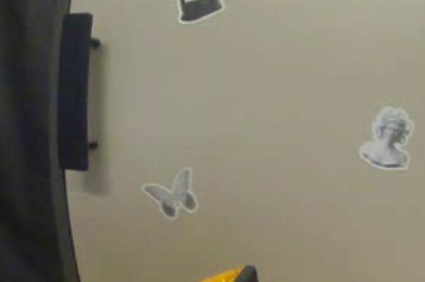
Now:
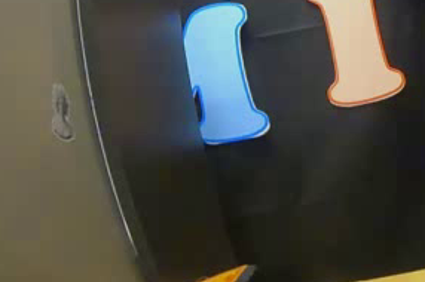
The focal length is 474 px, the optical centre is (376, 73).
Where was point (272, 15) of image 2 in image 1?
out of view
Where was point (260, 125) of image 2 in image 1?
out of view
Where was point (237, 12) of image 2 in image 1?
out of view
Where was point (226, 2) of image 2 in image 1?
out of view
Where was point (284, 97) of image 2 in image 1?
out of view
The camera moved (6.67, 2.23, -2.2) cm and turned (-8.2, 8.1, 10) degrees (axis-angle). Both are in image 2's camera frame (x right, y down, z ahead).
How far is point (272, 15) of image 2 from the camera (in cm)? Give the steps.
In image 1: out of view, so can't triangulate
Estimated depth ≈ 92.2 cm
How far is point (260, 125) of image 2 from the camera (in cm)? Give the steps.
In image 1: out of view, so can't triangulate
Estimated depth ≈ 86.1 cm
